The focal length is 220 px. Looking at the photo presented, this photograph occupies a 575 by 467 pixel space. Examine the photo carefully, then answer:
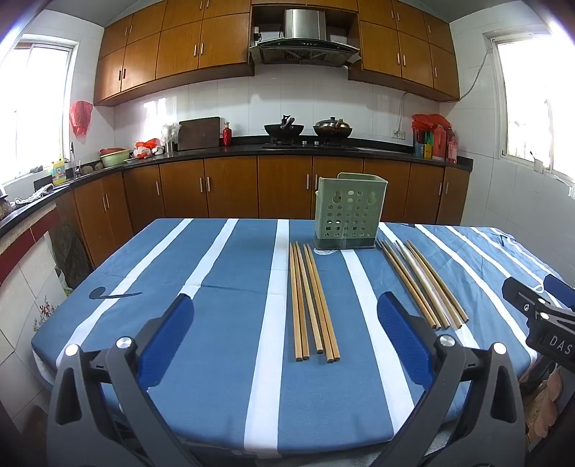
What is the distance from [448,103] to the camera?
61.30 inches

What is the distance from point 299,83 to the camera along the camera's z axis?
169.0 cm

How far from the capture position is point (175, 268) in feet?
1.176

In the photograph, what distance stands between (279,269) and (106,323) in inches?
11.64

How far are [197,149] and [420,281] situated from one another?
6.105 feet

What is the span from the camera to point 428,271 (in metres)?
0.346

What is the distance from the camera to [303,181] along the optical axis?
1.519m

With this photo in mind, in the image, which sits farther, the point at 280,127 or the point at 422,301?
the point at 280,127

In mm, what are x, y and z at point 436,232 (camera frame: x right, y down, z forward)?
(426, -5, 526)

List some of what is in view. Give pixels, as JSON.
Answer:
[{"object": "black kitchen counter", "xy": [380, 149]}]

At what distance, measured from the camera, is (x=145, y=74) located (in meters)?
1.228

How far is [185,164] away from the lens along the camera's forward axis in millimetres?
1419

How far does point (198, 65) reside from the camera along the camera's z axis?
126.8 cm

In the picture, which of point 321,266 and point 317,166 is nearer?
point 321,266

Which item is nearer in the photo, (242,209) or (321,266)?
(321,266)

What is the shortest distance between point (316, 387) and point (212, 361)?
0.111 m

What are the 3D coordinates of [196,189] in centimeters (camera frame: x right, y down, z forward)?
(-66.0, -33.2, 149.8)

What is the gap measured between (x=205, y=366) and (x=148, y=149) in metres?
2.201
